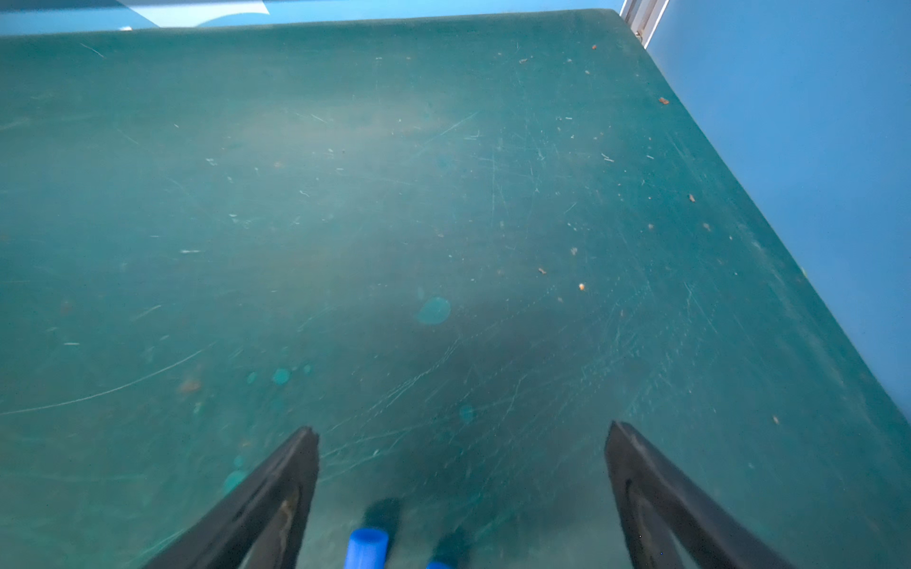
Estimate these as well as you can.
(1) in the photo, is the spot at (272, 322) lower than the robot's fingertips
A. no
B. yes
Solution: A
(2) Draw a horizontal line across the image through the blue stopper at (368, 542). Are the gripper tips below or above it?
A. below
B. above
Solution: B
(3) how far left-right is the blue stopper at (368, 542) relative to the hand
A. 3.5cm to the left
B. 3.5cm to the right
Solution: A
